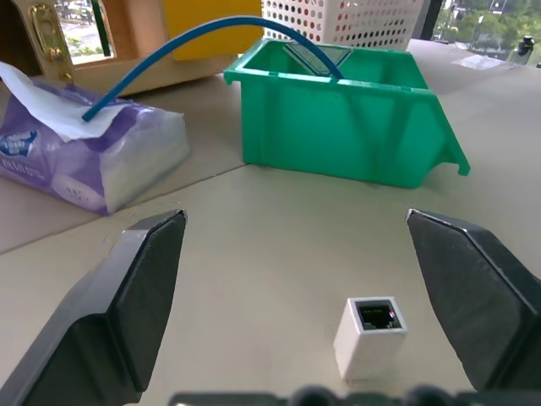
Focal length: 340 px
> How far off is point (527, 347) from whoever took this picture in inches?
2.4 inches
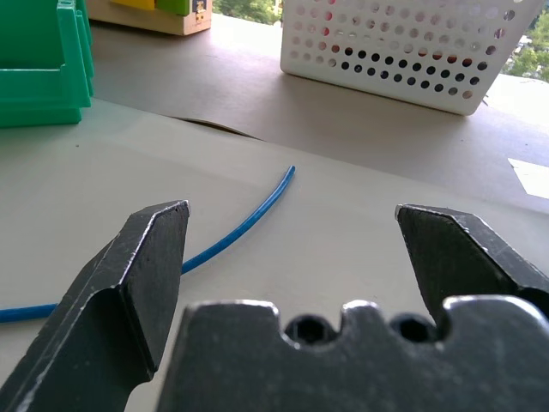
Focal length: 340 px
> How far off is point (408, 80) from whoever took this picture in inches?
14.4 inches
